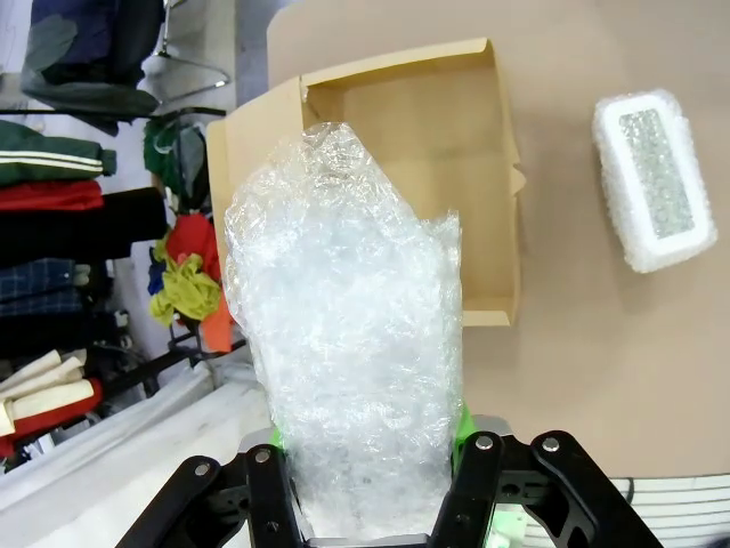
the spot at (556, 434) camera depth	10.5 cm
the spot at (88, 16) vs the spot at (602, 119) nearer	The spot at (602, 119)
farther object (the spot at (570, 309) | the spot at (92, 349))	The spot at (92, 349)
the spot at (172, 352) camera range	179.2 cm
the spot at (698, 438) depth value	34.8 cm
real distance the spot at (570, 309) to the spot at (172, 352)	182.8 cm
